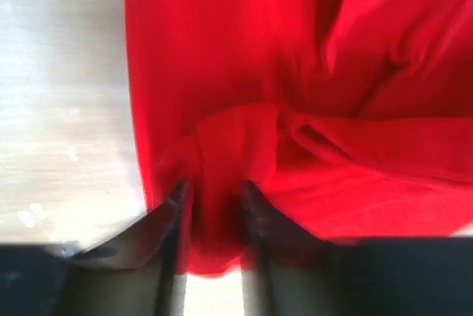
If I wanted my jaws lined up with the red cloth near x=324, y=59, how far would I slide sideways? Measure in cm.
5.6 to the right
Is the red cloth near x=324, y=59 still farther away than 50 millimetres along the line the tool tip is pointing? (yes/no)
yes
